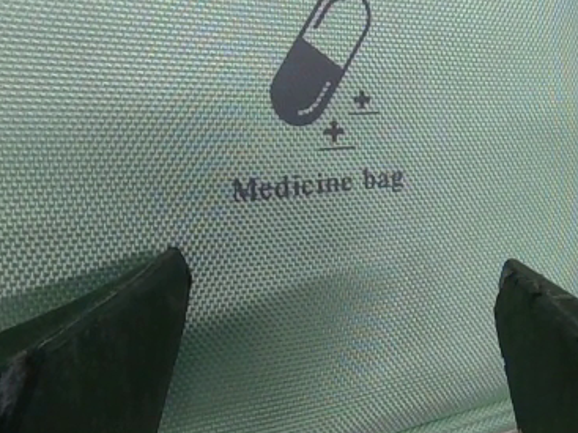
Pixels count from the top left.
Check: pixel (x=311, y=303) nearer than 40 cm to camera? yes
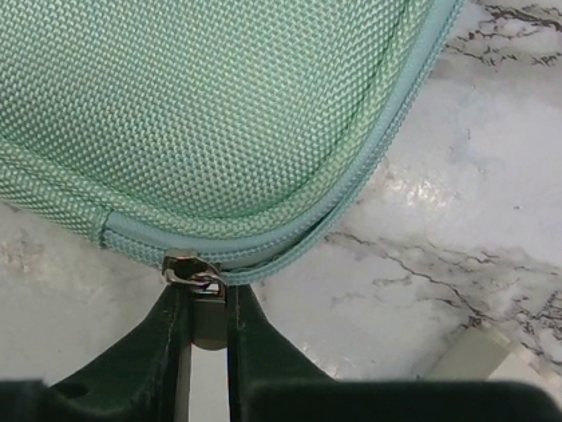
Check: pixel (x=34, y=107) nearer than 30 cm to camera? yes
